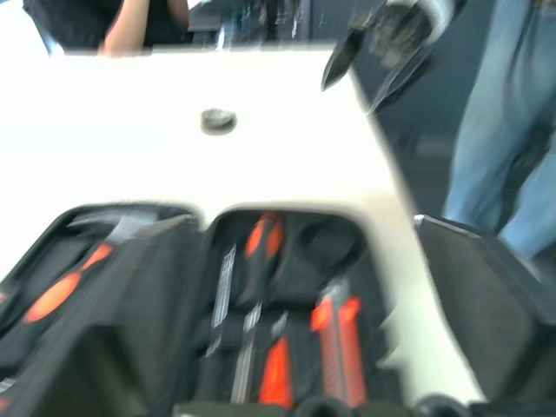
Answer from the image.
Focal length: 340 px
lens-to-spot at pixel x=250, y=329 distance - 0.238 meters
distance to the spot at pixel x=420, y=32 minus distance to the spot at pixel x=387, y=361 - 0.056 meters
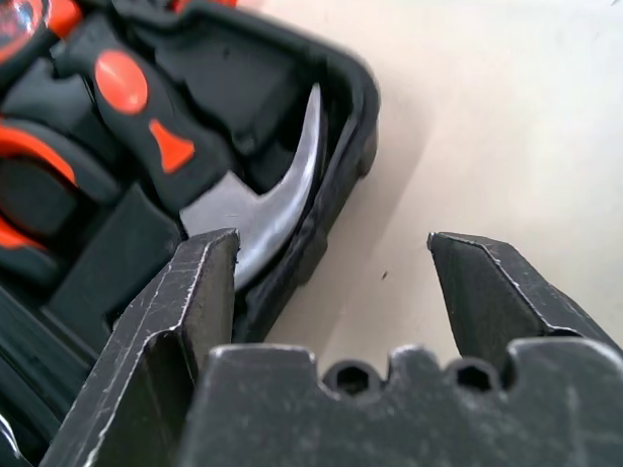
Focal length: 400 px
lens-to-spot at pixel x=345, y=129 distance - 0.126 meters
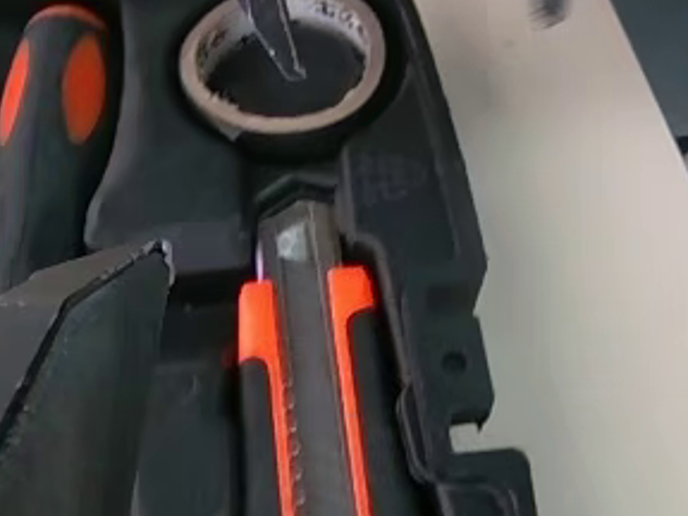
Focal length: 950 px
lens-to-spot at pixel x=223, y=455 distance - 0.182 meters
